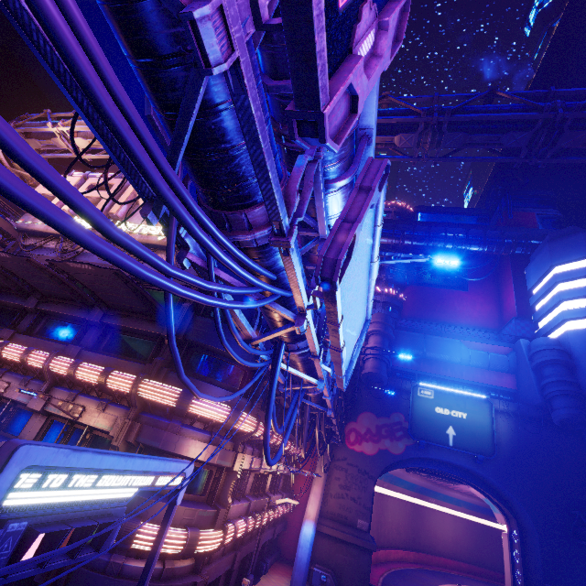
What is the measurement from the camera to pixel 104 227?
2314mm

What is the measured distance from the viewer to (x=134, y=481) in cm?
614

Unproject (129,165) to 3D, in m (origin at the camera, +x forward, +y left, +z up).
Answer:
(3.92, 2.19, 1.71)

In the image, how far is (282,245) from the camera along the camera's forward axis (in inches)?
173

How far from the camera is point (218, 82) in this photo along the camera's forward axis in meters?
3.04

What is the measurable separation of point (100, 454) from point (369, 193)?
21.9 feet

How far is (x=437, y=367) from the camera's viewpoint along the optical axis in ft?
113

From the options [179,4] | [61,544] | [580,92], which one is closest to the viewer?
[179,4]

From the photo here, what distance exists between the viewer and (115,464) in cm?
555

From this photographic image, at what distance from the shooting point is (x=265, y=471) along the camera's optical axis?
20031mm

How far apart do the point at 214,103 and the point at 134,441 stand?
13599 mm

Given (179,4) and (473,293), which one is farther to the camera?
(473,293)

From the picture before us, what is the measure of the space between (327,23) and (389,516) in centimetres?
5658

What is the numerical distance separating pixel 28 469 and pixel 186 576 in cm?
1199

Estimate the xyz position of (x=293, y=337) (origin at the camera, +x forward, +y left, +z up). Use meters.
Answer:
(8.23, -0.01, -1.25)

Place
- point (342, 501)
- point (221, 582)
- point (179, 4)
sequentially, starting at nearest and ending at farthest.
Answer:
1. point (179, 4)
2. point (221, 582)
3. point (342, 501)

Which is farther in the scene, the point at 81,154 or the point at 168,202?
the point at 81,154

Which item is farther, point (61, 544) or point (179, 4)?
point (61, 544)

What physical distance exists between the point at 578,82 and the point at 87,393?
76001mm

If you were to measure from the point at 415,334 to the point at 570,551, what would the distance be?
2142cm

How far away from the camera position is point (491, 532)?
5403 centimetres

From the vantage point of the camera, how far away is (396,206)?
5978 centimetres

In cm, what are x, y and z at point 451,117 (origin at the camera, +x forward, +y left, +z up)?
(1397, -757, 836)
